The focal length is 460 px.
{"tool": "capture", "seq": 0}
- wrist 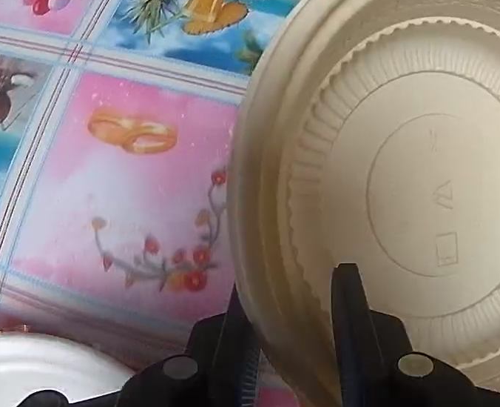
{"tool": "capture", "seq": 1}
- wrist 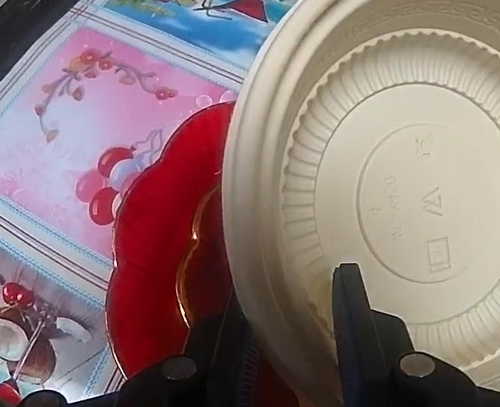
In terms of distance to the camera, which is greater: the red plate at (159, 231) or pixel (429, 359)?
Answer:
red plate at (159, 231)
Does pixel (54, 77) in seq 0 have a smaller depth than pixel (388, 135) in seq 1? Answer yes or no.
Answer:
No
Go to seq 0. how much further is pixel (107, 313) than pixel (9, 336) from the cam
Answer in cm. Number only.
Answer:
7.9
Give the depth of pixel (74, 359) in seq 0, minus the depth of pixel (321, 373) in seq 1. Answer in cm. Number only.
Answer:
3.8
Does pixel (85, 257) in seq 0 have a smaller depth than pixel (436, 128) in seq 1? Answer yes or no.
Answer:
No
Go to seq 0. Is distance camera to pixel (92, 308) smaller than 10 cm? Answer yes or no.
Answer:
No
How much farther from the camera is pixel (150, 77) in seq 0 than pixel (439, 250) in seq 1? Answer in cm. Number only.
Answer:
11.9
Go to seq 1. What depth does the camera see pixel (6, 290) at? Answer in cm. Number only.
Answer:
19.5
